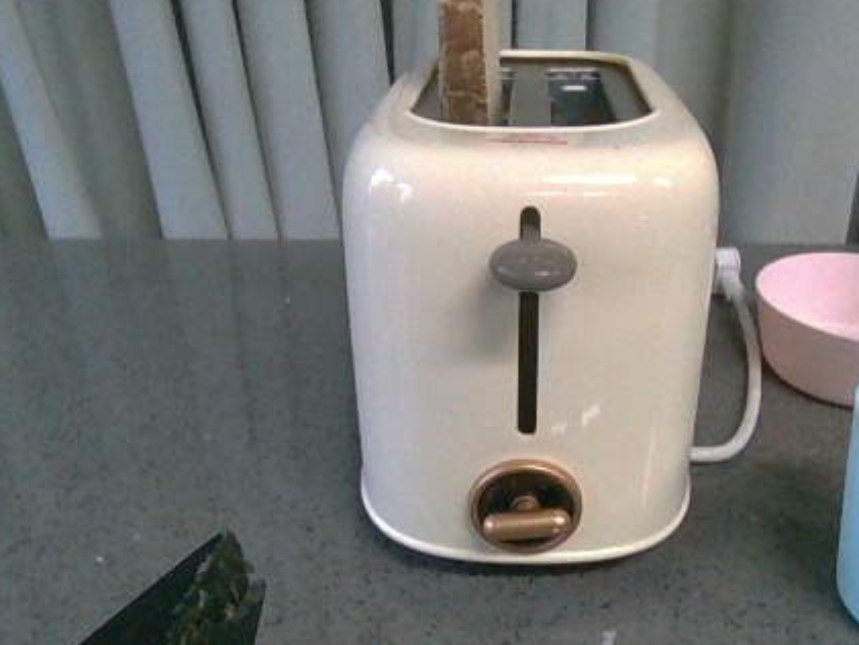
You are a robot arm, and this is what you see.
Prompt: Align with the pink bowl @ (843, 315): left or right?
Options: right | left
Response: right

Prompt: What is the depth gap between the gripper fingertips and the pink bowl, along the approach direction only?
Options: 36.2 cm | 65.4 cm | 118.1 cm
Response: 36.2 cm

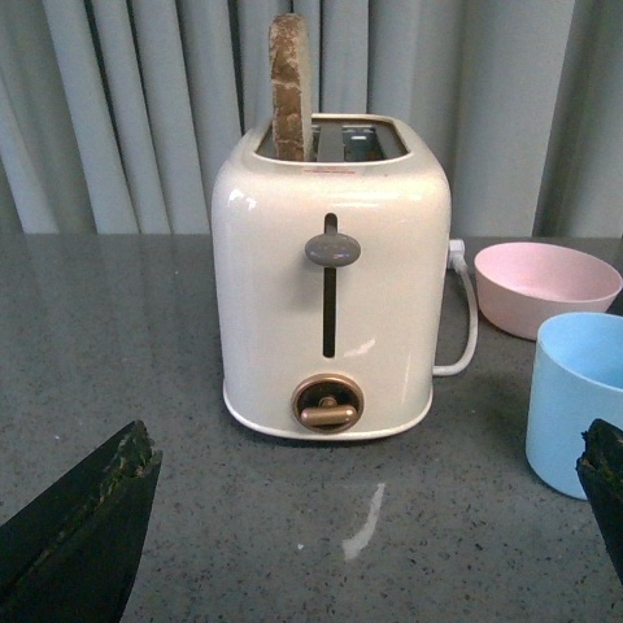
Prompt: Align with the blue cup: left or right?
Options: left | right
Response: right

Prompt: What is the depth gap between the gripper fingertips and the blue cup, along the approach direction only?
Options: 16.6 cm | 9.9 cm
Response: 16.6 cm

